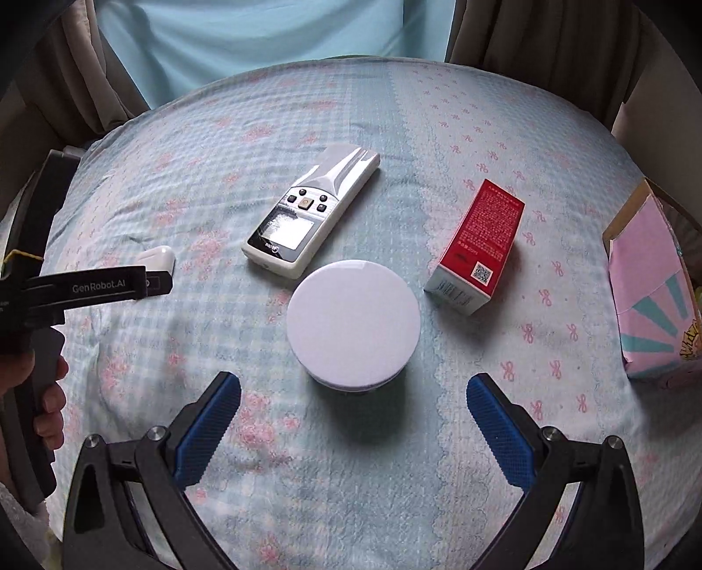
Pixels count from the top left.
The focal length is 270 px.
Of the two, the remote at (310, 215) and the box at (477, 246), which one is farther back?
The remote is farther.
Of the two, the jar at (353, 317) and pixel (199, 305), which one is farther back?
Pixel (199, 305) is farther.
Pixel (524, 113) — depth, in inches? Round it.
Roughly 12in.
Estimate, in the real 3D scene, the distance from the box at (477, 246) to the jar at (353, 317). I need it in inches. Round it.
Looks like 4in.
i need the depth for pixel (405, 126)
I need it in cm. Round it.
Close to 28cm.
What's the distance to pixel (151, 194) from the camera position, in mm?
Around 274mm.
